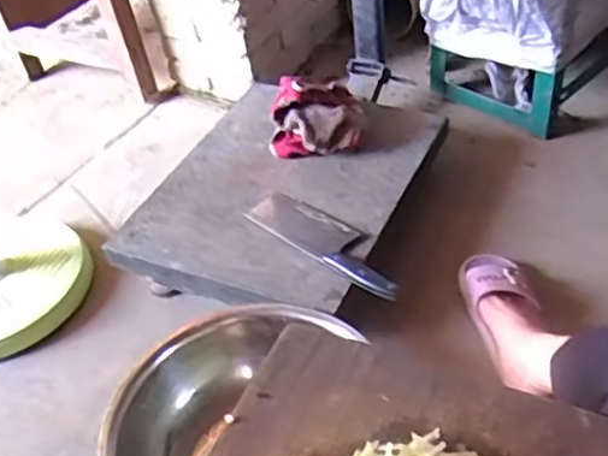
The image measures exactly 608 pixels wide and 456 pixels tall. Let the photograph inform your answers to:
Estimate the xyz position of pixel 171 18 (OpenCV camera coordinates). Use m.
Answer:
(-0.289, -0.457, 1.619)

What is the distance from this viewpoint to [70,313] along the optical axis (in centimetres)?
117.0

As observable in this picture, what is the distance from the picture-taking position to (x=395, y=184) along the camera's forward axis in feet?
4.027

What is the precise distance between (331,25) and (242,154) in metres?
0.624

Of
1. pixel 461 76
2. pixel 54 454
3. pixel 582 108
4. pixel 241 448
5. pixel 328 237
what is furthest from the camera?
pixel 461 76

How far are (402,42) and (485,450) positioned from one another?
1316 mm

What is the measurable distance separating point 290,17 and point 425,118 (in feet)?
1.500

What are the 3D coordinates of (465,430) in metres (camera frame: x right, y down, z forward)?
(0.133, 0.167, 0.599)

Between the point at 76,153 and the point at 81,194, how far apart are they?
0.211 meters

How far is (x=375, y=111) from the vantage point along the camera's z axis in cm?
136.1

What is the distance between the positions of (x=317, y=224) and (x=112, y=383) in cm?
39.4

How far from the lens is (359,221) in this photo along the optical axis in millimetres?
1153

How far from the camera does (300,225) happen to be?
3.791 feet

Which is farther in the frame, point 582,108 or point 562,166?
point 582,108

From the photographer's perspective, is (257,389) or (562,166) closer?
(257,389)

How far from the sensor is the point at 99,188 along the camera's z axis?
152.6 cm

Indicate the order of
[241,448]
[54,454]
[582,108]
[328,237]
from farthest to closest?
[582,108]
[328,237]
[54,454]
[241,448]

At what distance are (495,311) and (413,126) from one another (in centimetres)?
43.1

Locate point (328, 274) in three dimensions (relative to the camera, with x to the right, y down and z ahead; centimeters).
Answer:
(3.5, 6.8, 106.4)

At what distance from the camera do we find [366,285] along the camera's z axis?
101.9 centimetres

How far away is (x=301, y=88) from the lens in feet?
4.027

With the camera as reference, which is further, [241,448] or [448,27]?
[448,27]

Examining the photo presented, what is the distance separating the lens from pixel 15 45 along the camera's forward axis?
71.96 inches
